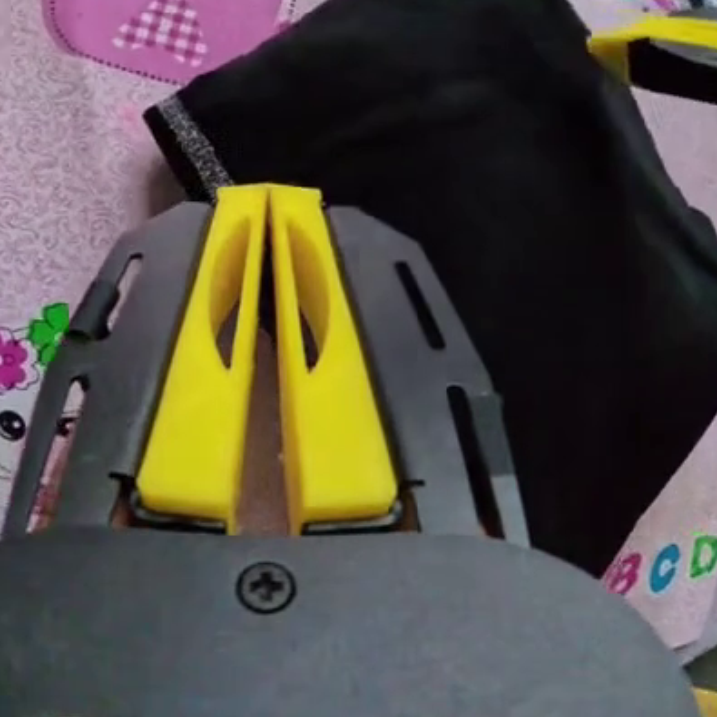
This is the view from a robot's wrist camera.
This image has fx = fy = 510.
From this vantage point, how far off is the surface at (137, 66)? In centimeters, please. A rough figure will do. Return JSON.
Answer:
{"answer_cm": 19}
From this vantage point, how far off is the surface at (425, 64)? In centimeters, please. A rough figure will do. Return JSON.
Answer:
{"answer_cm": 19}
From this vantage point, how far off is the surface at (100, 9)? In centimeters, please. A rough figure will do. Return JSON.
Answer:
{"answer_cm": 18}
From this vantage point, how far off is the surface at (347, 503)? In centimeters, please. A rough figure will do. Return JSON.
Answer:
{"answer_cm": 7}
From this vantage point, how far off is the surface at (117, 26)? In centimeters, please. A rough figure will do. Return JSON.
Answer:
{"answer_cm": 18}
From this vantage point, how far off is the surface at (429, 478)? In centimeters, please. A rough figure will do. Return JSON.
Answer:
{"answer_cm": 7}
